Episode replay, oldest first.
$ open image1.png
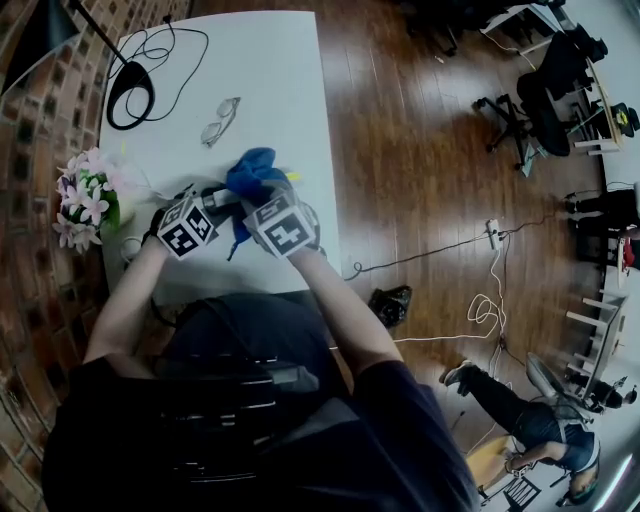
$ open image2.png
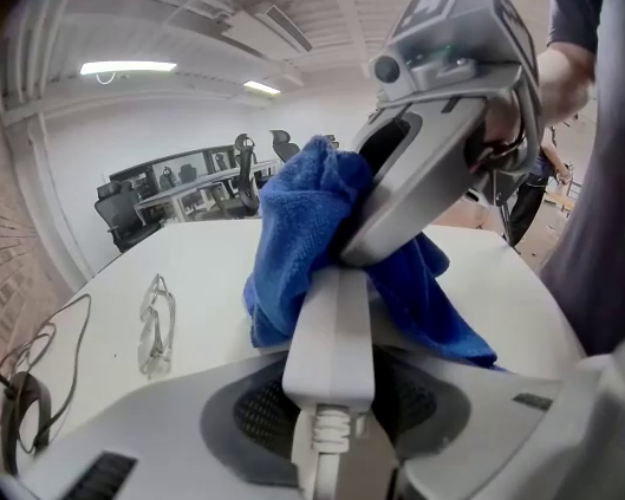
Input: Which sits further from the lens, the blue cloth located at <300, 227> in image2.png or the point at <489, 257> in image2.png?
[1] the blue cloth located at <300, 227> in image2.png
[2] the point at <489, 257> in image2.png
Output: 2
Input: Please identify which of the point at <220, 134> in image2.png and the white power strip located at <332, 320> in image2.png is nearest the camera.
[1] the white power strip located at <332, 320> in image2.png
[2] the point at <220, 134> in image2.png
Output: 1
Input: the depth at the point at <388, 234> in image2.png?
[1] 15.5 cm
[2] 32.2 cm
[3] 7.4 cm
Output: 3
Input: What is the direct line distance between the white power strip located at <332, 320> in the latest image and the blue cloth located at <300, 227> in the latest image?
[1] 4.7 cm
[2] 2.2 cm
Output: 1
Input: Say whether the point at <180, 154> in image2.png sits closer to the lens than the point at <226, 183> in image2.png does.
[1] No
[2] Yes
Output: 1
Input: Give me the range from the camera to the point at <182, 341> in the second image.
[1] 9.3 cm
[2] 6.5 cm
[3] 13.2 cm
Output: 3
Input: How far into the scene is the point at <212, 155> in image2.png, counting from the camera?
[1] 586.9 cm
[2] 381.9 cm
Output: 2
